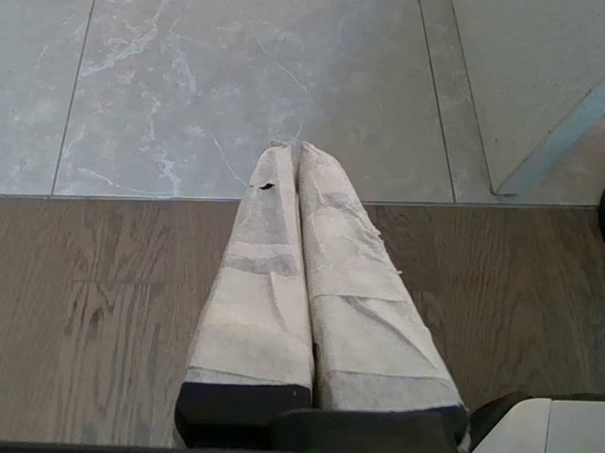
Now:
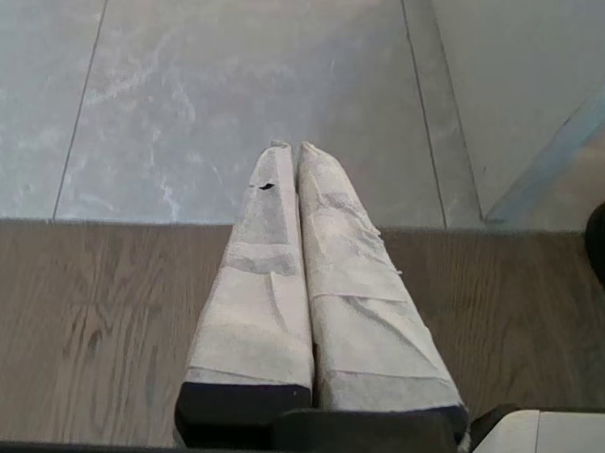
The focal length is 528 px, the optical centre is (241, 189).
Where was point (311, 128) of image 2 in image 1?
[317, 100]
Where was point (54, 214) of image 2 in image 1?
[52, 190]
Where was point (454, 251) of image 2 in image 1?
[463, 226]
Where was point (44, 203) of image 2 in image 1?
[41, 179]
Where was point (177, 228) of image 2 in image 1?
[178, 204]
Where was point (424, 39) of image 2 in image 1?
[435, 2]
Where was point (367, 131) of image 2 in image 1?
[374, 101]
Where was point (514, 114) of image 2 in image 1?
[530, 84]
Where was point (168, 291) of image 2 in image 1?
[170, 268]
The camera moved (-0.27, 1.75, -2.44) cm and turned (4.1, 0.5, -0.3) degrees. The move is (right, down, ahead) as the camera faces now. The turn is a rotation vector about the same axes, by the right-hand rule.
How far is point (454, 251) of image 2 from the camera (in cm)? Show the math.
Match in image 1: (463, 226)
Lens distortion: small
Without the rotation = (463, 226) rotated by (-4.1, -0.5, 0.3) degrees = (459, 265)
Disparity in y = 265 − 251 = 14 px
Pixels from centre = 265 − 189 = 76 px
Depth = (focal length × move down − pixels from centre × move ahead) / disparity = (528 × 1.75 − 76 × (-2.44)) / 14 = (924 − (-185.44)) / 14 = 1109.44 / 14 = 79.2 cm
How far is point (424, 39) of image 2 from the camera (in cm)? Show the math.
Match in image 1: (435, 2)
Lens distortion: small
Without the rotation = (435, 2) rotated by (-4.1, -0.5, 0.3) degrees = (426, 45)
Disparity in y = 45 − 39 = 6 px, too small to triangulate
Estimated depth ≈ 103.8 cm
